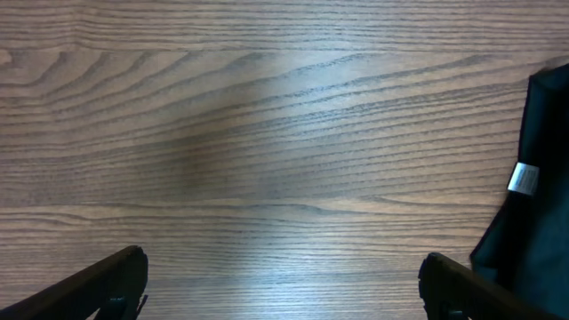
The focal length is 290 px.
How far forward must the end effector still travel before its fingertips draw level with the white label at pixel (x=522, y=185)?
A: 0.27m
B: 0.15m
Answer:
B
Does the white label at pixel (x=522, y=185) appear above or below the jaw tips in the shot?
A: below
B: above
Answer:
B
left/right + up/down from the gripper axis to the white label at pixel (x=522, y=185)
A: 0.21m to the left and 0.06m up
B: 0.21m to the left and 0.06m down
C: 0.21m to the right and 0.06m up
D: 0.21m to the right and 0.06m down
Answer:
D
